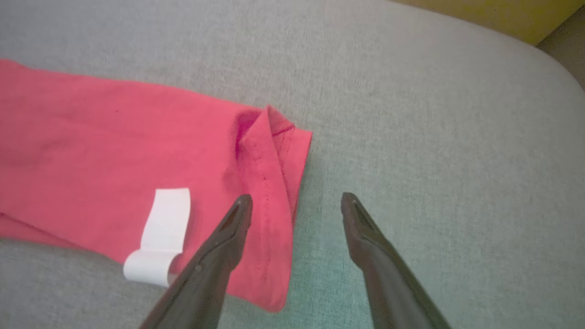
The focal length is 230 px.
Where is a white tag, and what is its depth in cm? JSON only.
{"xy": [147, 264], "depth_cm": 10.7}
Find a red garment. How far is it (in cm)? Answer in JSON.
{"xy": [108, 140], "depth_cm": 14.6}
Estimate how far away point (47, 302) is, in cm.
12.8
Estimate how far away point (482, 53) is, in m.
0.238
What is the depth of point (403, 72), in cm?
20.6
